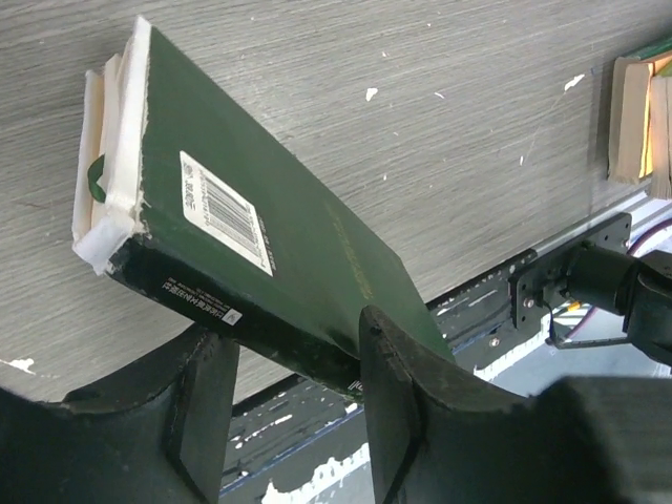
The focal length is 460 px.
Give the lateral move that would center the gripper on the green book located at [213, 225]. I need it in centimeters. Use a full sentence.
The lateral offset of the green book located at [213, 225] from the gripper fingertips is 2 centimeters left.

